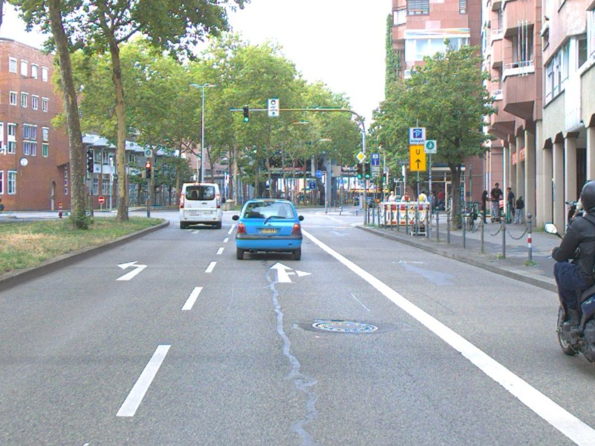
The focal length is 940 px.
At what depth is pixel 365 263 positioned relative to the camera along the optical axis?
20444 mm

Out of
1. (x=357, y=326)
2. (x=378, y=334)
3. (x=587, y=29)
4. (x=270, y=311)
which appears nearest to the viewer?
(x=378, y=334)

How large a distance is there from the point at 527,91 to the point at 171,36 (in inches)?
580

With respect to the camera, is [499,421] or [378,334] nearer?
[499,421]

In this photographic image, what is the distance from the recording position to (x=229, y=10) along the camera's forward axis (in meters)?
44.3

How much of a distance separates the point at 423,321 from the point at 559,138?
23.2 m

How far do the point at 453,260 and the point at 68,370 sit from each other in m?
14.7

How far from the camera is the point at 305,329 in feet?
34.5

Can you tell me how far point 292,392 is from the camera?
731cm

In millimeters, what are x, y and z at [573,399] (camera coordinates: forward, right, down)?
(7184, 2112, 1289)

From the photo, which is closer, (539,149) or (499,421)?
(499,421)

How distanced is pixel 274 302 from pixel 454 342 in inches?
150

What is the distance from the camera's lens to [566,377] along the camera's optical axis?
8066mm

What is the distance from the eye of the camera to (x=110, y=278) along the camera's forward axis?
52.9 feet

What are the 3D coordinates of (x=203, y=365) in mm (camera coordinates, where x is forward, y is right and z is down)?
(8258, -826, 1192)

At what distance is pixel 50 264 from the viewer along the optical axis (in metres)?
17.8

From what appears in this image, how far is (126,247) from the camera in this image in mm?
24881

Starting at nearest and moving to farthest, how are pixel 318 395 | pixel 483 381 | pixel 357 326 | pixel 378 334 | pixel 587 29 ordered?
1. pixel 318 395
2. pixel 483 381
3. pixel 378 334
4. pixel 357 326
5. pixel 587 29

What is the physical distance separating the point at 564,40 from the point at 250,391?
2675cm

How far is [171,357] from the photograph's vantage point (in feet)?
28.7

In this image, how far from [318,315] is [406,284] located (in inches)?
171

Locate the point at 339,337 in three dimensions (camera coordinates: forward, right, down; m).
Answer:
(9.95, 0.44, 1.16)

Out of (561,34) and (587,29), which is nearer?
(587,29)
